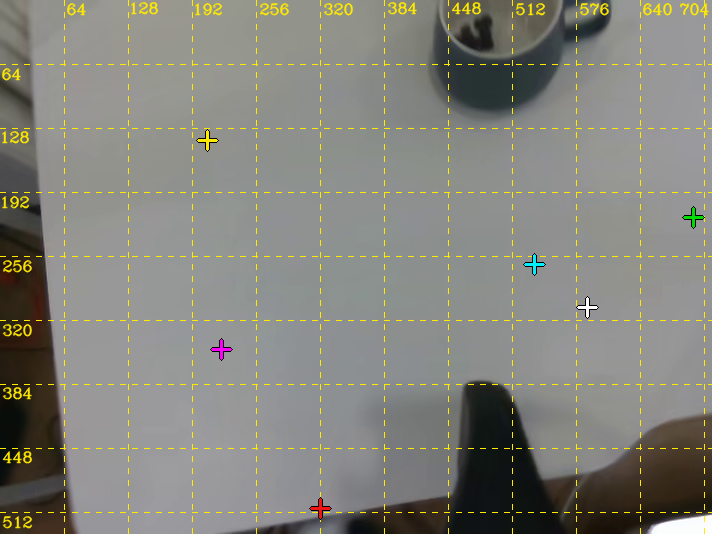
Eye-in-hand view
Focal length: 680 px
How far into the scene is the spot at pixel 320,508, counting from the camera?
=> ~19.5 in
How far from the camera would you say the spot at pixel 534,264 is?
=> ~19.7 in
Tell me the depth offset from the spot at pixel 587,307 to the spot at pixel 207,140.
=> ~3.0 in
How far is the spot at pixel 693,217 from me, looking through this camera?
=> ~19.2 in
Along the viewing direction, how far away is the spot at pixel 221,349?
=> ~20.9 in
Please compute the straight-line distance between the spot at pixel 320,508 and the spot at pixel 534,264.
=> ~9.3 in
